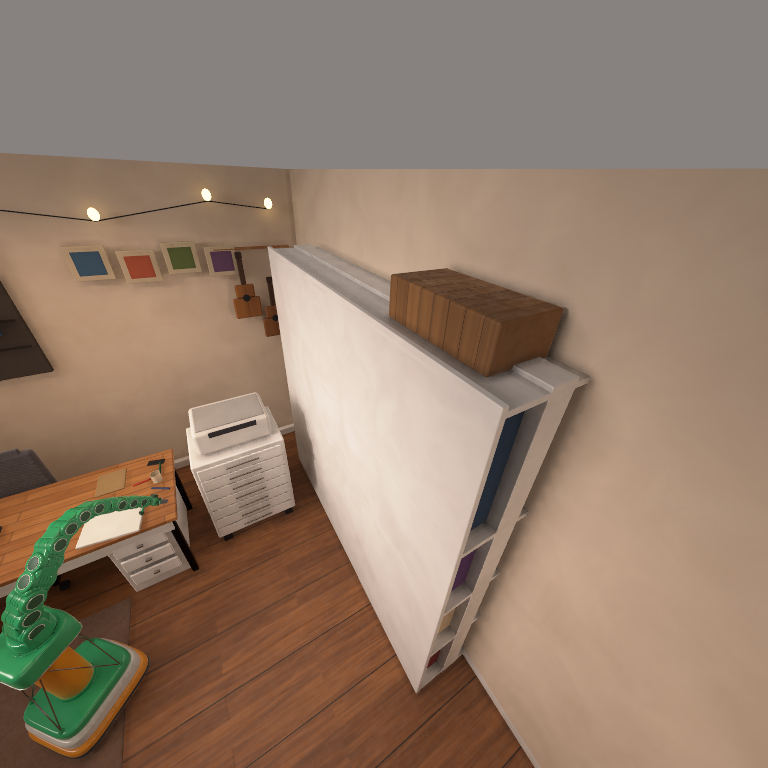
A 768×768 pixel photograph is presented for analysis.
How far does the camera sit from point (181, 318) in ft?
10.110

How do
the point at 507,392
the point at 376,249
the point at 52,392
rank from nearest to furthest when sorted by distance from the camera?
the point at 507,392
the point at 376,249
the point at 52,392

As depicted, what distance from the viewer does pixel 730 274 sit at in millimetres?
724

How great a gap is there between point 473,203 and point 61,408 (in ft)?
12.640

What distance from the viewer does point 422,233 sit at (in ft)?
5.201

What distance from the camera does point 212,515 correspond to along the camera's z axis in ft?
9.077

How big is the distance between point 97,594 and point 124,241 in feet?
9.531

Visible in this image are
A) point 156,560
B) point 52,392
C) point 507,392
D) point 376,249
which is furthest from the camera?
point 52,392

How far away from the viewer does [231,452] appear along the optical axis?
2602 millimetres

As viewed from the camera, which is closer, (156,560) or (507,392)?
(507,392)

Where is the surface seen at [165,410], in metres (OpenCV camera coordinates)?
(-2.361, 0.286, 3.424)

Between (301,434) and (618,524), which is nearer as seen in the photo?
(618,524)

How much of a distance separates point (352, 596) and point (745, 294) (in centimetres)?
298.4

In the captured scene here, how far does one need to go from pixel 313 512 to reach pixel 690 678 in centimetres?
289.7

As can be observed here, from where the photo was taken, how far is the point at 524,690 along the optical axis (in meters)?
1.810

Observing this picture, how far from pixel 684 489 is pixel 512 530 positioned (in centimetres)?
71.3

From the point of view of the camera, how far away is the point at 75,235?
8.013 feet

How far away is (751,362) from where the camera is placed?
2.394 ft

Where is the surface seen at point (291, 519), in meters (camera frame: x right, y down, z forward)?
(-0.944, 1.383, 3.236)

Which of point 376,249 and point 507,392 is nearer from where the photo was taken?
point 507,392

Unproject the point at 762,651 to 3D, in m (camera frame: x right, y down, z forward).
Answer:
(1.008, 0.712, 0.844)

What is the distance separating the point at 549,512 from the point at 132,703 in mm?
2910

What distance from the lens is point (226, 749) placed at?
1.929 m
